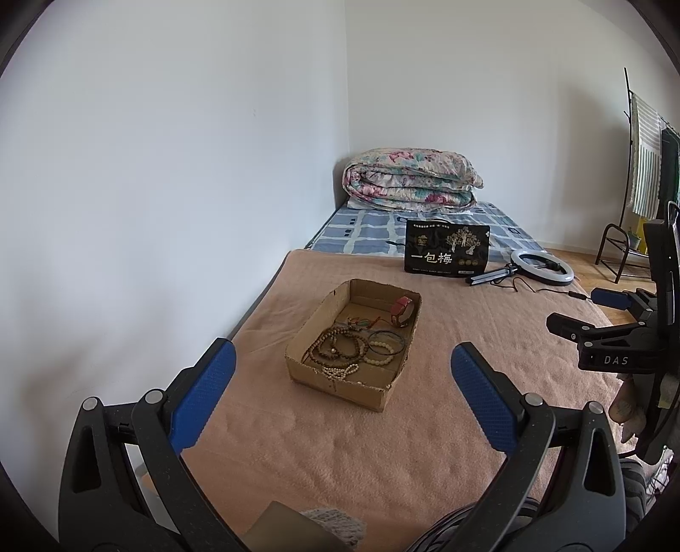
Give me the direct distance from the tan blanket near (425, 425) to the spot at (161, 173). Measure in inches. Just the number.
21.0
Depth reading at the tan blanket near (425, 425), in inches? Just the number.
12.6
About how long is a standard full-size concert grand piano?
About 2.7 metres (9 feet)
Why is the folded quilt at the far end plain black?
The folded quilt isn't plain black; it has a colourful floral pattern on a light background.
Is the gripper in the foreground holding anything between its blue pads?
No, nothing
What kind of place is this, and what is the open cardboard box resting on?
It looks like a bedroom, with the box resting on a bed covered by a pinkish-tan blanket.
